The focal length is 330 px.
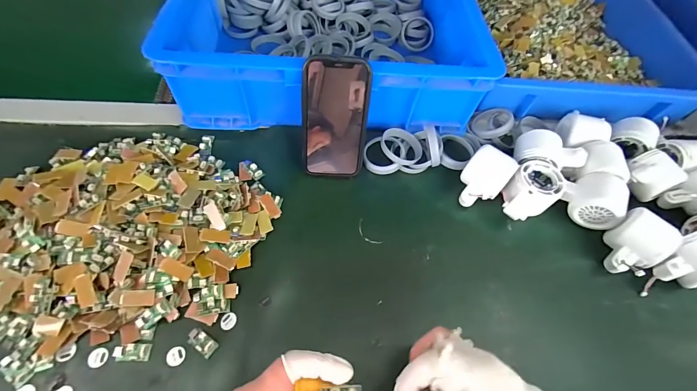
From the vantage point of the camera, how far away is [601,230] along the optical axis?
1.378ft

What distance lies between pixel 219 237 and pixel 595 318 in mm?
443

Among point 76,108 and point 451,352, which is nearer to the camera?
point 451,352

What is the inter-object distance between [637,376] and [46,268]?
2.063 ft

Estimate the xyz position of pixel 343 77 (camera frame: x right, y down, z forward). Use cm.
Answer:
(-0.5, -13.3, 37.3)

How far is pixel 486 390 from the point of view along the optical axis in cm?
22.1

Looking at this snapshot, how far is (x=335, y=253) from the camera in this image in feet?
1.294

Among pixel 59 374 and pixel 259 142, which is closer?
pixel 59 374

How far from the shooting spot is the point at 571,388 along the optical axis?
35.5cm

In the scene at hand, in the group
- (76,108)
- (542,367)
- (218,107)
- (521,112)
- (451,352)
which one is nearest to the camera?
(451,352)

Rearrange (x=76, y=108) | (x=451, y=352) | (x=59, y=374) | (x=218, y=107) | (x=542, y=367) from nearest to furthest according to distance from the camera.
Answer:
1. (x=451, y=352)
2. (x=59, y=374)
3. (x=542, y=367)
4. (x=218, y=107)
5. (x=76, y=108)

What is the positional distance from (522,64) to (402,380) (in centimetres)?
53.0

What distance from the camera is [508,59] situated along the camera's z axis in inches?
22.34

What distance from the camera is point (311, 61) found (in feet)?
1.196

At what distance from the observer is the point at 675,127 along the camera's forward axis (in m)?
0.552

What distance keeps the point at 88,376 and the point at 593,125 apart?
0.667m

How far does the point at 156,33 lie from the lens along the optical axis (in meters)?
0.382

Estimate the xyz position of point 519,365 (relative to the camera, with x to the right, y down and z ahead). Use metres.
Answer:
(0.189, 0.189, 0.368)

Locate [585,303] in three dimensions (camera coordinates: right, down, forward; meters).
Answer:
(0.280, 0.128, 0.392)

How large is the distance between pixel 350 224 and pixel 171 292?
20.7cm

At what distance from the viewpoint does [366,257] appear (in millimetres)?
400

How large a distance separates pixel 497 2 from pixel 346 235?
58.0 cm

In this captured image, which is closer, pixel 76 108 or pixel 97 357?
pixel 97 357
